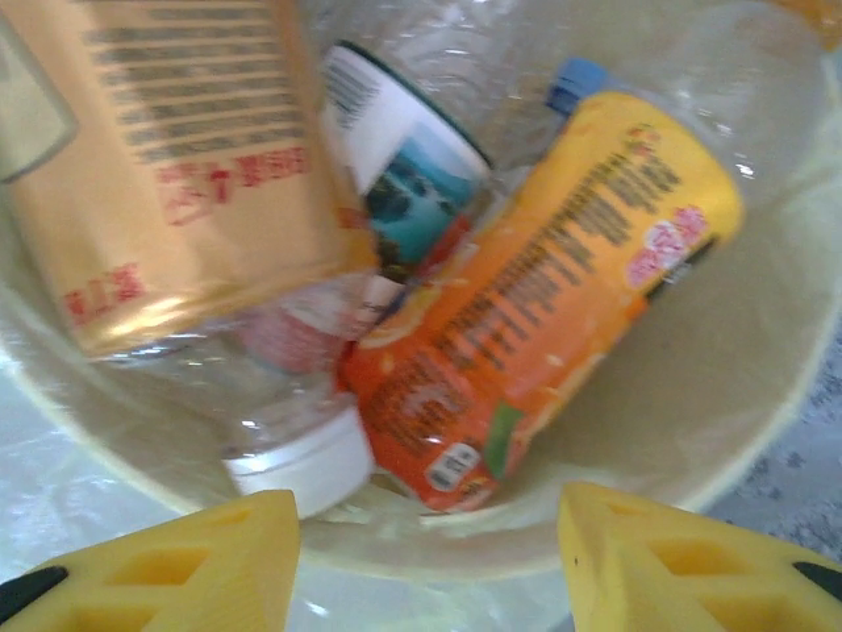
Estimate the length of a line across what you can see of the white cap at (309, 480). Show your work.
Real size ≈ 1.7 cm
Edges: (292, 440), (322, 510)
Size in pixels = √((322 − 292)² + (510 − 440)²) = 76 px
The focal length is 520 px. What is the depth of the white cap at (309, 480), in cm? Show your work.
Depth = focal length × real size / size in pixels = 520 × 1.7 / 76 = 11.6 cm
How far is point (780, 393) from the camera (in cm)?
14.4
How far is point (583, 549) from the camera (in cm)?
8.0
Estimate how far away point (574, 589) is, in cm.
8.5
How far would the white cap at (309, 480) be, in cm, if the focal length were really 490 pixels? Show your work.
Depth = focal length × real size / size in pixels = 490 × 1.7 / 76 = 11.0 cm
